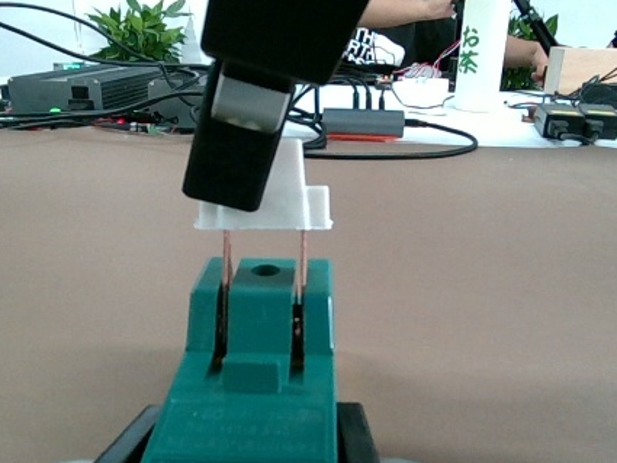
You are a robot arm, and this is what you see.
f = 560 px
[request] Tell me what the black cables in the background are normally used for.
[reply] They are normally used to carry power or data between electronic devices.
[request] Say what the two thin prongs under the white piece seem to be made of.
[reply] They seem to be made of copper or a similar reddish metal.
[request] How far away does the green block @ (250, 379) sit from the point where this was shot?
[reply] 14.5 centimeters.
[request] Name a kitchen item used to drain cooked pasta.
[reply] A colander
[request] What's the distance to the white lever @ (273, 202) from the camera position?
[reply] 15.8 centimeters.
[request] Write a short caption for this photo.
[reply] A black gripper reaches a white-handled switch on a green base, with cables and electronics on a table behind it.
